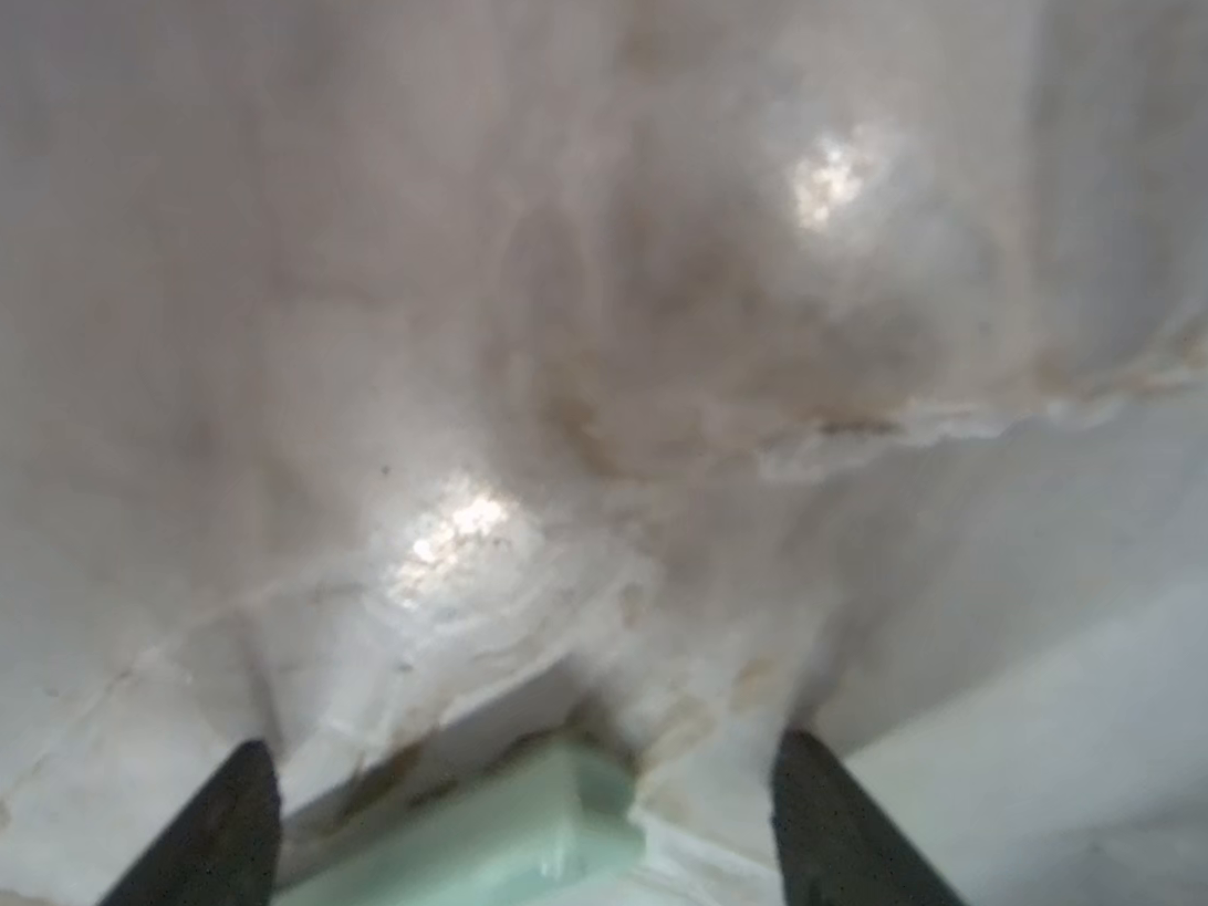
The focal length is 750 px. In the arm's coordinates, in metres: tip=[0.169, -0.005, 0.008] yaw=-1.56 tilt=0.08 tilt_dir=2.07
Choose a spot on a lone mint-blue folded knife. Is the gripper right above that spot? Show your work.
Lone mint-blue folded knife: at (459, 866)
Where the gripper would land: (534, 780)
Gap right in the image ≈ -0.009 m
Gap up in the image ≈ -0.010 m
Image right, in the arm's axes = (cos(yaw), sin(yaw)) = (cos(-1.56), sin(-1.56)) = (0.011, -1.000)
Image up, in the arm's axes = (-sin(yaw), cos(yaw)) = (1.000, 0.011)
Move = gap right × image right + gap up × image up = -0.009 × (0.011, -1.000) + (-0.010) × (1.000, 0.011) = (-0.010, 0.009) m
Target = tip + move = (0.169, -0.005) + (-0.010, 0.009) = (0.159, 0.004) m
Distance to move = √((-0.010)² + 0.009²) = 0.013 m
Lined up (within 0.02 m)? 0.013 < 0.02, so yes
